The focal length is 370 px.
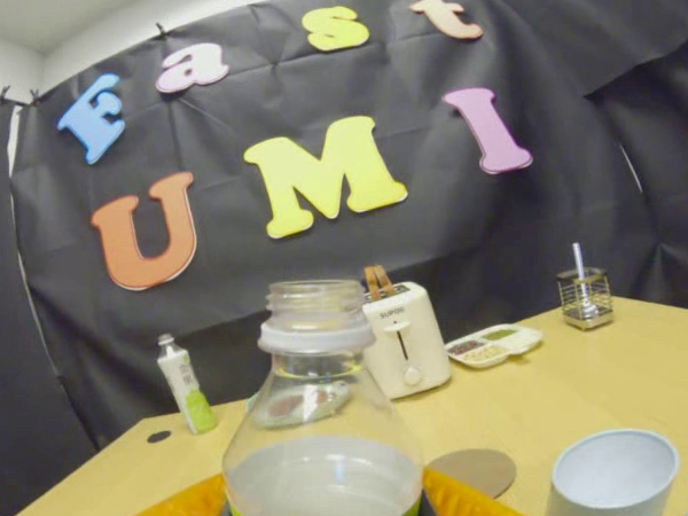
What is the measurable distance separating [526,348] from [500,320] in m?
0.272

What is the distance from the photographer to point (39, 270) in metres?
0.747

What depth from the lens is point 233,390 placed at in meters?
0.763

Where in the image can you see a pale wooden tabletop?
[687, 380]

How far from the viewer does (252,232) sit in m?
0.818

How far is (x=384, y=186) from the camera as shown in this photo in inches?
32.48

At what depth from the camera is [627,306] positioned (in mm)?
572

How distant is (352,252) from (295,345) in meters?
0.714

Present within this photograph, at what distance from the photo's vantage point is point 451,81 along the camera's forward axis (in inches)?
34.40

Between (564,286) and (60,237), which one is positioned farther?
(60,237)

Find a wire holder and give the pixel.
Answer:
(585, 297)

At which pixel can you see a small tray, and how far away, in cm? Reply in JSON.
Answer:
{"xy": [494, 345], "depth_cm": 56.5}

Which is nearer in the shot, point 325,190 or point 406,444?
point 406,444

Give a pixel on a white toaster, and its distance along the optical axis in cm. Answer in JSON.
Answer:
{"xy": [403, 339], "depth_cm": 47.1}

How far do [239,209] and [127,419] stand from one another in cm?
66.7

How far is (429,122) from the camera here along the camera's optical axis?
84.7 cm

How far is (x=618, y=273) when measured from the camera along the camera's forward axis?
0.783 meters

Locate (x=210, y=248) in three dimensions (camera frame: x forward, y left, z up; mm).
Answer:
(813, 304, 33)

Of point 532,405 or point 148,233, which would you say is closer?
point 532,405

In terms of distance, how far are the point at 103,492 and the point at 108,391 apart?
0.500 meters

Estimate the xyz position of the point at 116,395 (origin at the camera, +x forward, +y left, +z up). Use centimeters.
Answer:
(74.2, 58.0, -37.3)
